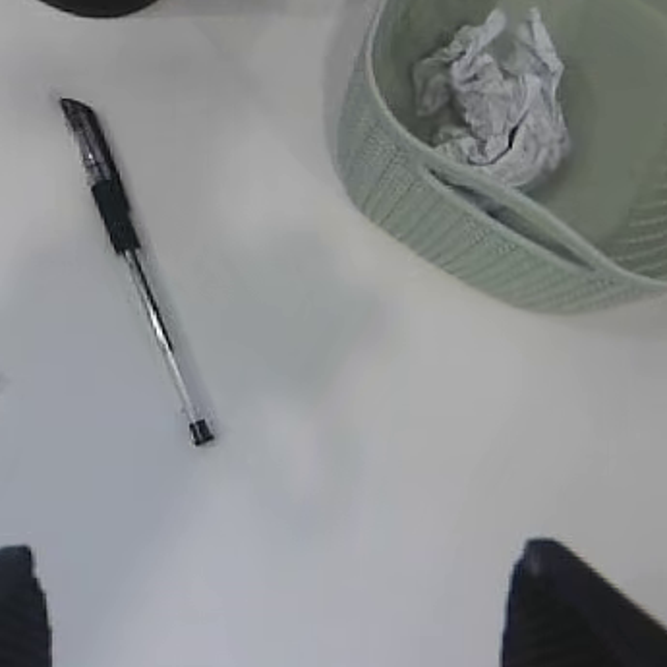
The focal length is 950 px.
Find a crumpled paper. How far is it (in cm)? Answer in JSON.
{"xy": [493, 89], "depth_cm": 38.5}
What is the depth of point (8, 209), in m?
0.378
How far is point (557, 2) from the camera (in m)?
0.451
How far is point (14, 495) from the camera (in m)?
0.353
